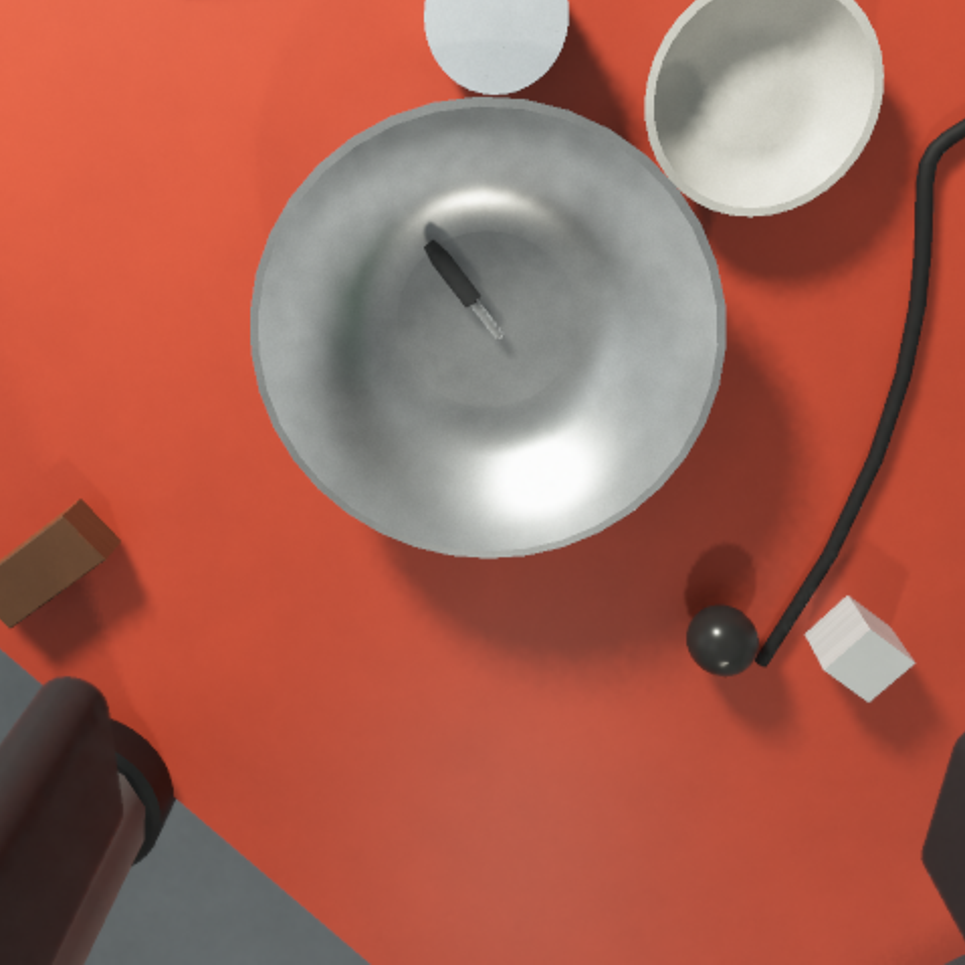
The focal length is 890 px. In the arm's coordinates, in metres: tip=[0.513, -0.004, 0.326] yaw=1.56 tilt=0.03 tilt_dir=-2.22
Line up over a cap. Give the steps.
Cap: pixel (495, 15)
Going straight down, the gripper lands at: (515, 291)
Error right in the picture ≈ -0.012 m
Error up in the picture ≈ 0.097 m
Picture right, in the arm's axes = (cos(yaw), sin(yaw)) = (cos(1.56), sin(1.56)) = (0.011, 1.000)
Picture up, in the arm's axes = (-sin(yaw), cos(yaw)) = (-1.000, 0.011)
Move = error right × picture right + error up × picture up = -0.012 × (0.011, 1.000) + 0.097 × (-1.000, 0.011) = (-0.097, -0.011) m
Target = tip + move = (0.513, -0.004) + (-0.097, -0.011) = (0.416, -0.015) m
Length of the move = √((-0.097)² + (-0.011)²) = 0.098 m
Lined up before moving (within 0.02 m)? 0.098 ≥ 0.02, so no
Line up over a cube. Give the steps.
Cube: pixel (859, 649)
Going straight down, the gripper lands at: (515, 291)
Error right in the picture ≈ 0.151 m
Error up in the picture ≈ -0.138 m
Picture right, in the arm's axes = (cos(yaw), sin(yaw)) = (cos(1.56), sin(1.56)) = (0.011, 1.000)
Picture up, in the arm's axes = (-sin(yaw), cos(yaw)) = (-1.000, 0.011)
Move = error right × picture right + error up × picture up = 0.151 × (0.011, 1.000) + (-0.138) × (-1.000, 0.011) = (0.140, 0.149) m
Target = tip + move = (0.513, -0.004) + (0.140, 0.149) = (0.653, 0.145) m
Length of the move = √(0.140² + 0.149²) = 0.204 m
Lined up before moving (within 0.02 m)? 0.204 ≥ 0.02, so no
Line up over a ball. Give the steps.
Ball: pixel (721, 640)
Going straight down, the gripper lands at: (515, 291)
Error right in the picture ≈ 0.093 m
Error up in the picture ≈ -0.138 m
Picture right, in the arm's axes = (cos(yaw), sin(yaw)) = (cos(1.56), sin(1.56)) = (0.011, 1.000)
Picture up, in the arm's axes = (-sin(yaw), cos(yaw)) = (-1.000, 0.011)
Move = error right × picture right + error up × picture up = 0.093 × (0.011, 1.000) + (-0.138) × (-1.000, 0.011) = (0.139, 0.091) m
Target = tip + move = (0.513, -0.004) + (0.139, 0.091) = (0.652, 0.087) m
Length of the move = √(0.139² + 0.091²) = 0.166 m
Lined up before moving (within 0.02 m)? 0.166 ≥ 0.02, so no
